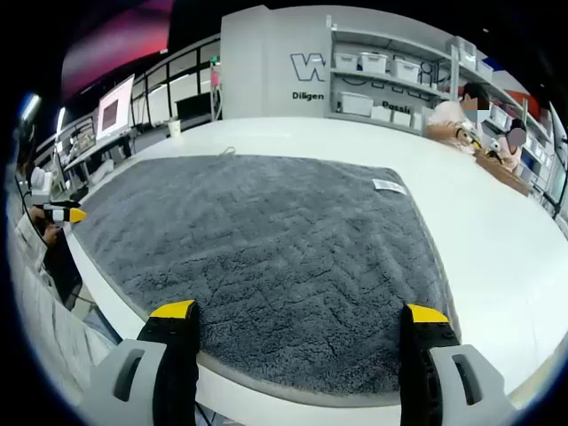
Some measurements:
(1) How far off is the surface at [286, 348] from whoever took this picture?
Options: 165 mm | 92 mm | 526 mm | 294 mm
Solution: 92 mm
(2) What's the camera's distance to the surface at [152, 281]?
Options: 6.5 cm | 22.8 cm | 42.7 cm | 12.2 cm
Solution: 12.2 cm
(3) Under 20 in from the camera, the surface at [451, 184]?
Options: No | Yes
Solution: Yes
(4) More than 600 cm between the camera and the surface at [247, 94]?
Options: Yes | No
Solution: No
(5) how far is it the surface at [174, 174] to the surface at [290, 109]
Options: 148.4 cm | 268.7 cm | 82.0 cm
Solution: 268.7 cm
